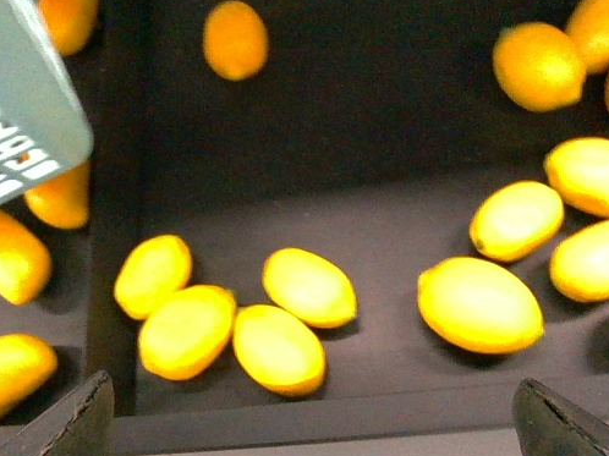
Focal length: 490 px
<question>How far is it from the fingertips to the yellow fruit at 475,302?</question>
<answer>0.279 m</answer>
<question>how far away is the lemon at 605,179 from the camera in this shot</question>
<answer>0.370 m</answer>
<question>gripper pushed 0.53 m where it points... still short of the tray at 358,154? Return a boolean.</question>
<answer>False</answer>
<question>Is the robot's tool lined up with the tray at 358,154, allowing 0.04 m of error? Return a boolean.</question>
<answer>False</answer>
<question>Should you shift left or right to be lined up with the lemon at 605,179?</question>
<answer>Right</answer>
